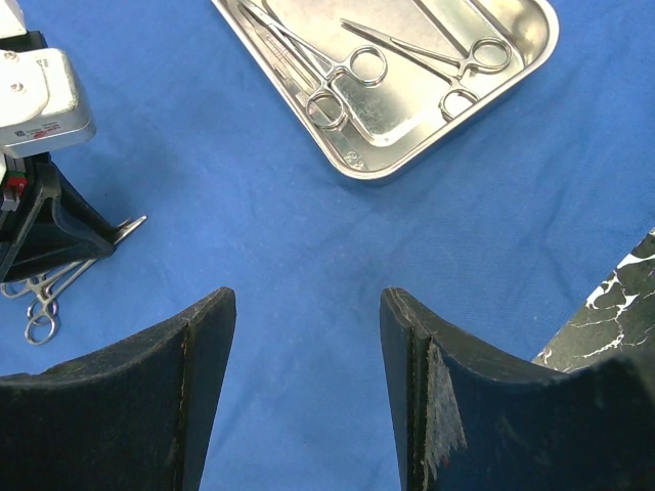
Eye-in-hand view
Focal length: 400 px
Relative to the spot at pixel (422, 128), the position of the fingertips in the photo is lower.
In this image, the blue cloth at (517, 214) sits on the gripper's right.
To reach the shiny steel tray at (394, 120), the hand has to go right.
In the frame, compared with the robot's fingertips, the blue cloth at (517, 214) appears higher.
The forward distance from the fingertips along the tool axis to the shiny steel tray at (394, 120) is 176 mm.
